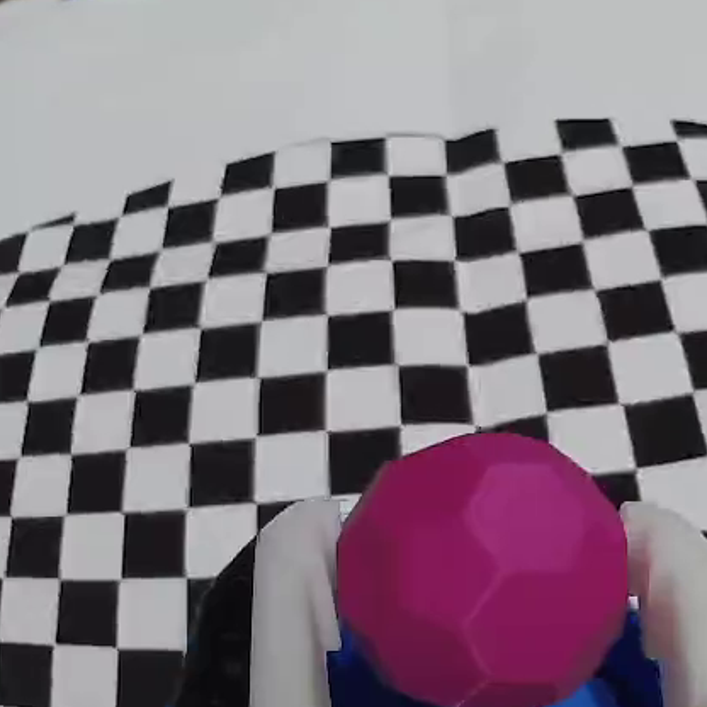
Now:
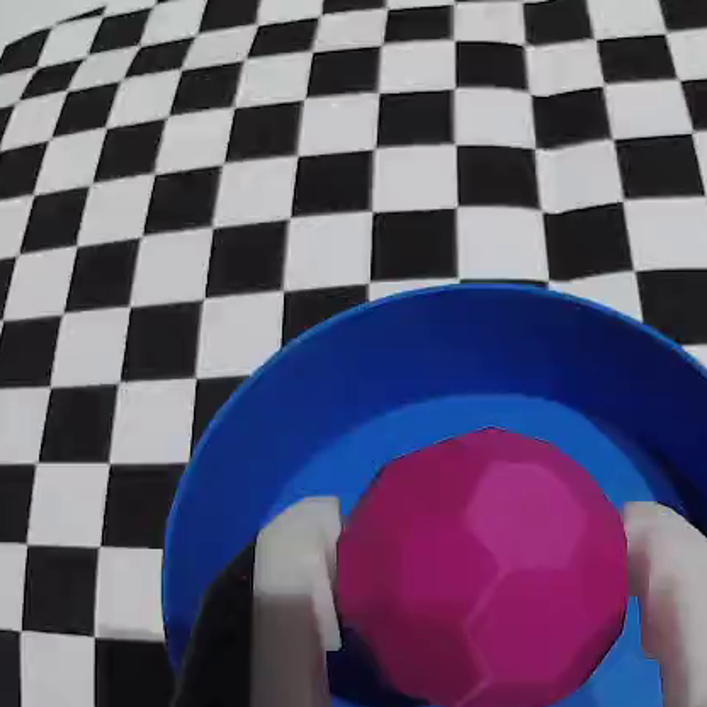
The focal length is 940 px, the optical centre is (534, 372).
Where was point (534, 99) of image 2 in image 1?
[464, 316]
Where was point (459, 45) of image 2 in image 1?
[397, 264]
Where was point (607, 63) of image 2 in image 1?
[529, 277]
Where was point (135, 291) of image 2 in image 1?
[124, 499]
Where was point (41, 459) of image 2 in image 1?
[54, 642]
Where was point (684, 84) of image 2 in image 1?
[598, 294]
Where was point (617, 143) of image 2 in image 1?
[538, 357]
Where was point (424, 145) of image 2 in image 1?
[367, 366]
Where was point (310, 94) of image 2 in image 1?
[265, 316]
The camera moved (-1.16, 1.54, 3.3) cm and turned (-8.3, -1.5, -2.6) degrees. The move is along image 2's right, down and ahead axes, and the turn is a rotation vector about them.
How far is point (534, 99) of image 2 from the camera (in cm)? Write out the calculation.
Same point in image 1: (464, 316)
Lens distortion: too large to triangulate
Depth ≈ 24.0 cm
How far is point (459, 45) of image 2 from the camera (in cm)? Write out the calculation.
Same point in image 1: (397, 264)
Lens distortion: too large to triangulate
Depth ≈ 24.7 cm
